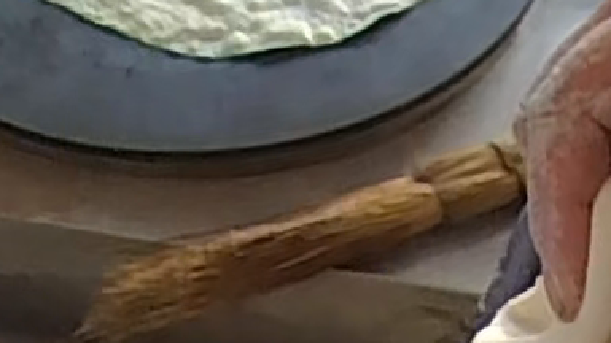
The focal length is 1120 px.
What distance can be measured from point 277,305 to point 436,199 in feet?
0.458

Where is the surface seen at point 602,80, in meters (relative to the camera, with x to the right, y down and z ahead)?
(0.064, -0.020, 0.246)

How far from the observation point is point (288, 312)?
74.8 cm

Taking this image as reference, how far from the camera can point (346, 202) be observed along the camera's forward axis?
671 millimetres

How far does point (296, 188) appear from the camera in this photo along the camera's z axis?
0.736m

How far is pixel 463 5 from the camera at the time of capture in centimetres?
77.4

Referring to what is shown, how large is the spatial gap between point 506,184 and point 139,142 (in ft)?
0.753

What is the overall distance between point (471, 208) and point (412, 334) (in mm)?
91

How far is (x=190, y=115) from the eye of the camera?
2.275 ft

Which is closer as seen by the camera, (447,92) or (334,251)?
(334,251)

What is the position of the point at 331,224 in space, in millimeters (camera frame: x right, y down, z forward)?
(15, 31, 661)

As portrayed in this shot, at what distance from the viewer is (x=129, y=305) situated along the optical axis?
65.3cm

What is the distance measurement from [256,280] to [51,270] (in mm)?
186

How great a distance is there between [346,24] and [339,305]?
190 millimetres

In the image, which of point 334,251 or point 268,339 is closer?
point 334,251

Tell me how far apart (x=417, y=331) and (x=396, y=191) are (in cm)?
9.3

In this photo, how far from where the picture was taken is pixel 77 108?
2.362 ft

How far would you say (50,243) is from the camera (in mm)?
743

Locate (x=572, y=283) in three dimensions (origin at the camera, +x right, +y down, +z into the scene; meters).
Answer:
(0.058, 0.024, 0.251)

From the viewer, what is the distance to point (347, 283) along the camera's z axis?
2.311 feet
